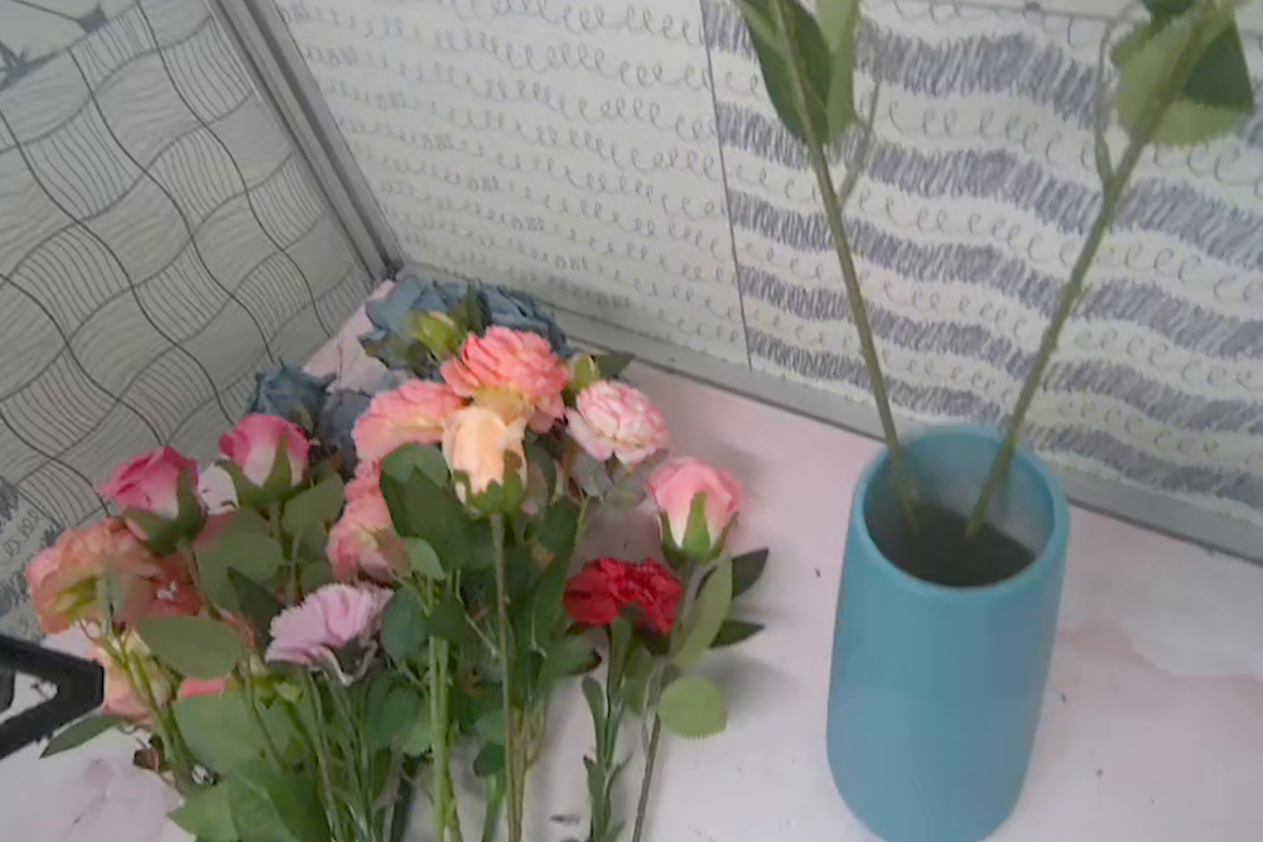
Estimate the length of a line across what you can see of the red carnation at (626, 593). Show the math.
Physical span ≈ 6.4 cm
Endpoints: (566, 587), (680, 600)
Span in pixels = √((680 - 566)² + (600 - 587)²) = 115 px
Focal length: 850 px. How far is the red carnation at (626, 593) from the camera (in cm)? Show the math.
Depth = focal length × physical span / span in pixels = 850 × 6.4 / 115 = 47.3 cm
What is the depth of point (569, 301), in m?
0.717
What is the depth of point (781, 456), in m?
0.585
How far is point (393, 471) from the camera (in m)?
0.476
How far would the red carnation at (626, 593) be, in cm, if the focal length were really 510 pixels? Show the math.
Depth = focal length × physical span / span in pixels = 510 × 6.4 / 115 = 28.4 cm
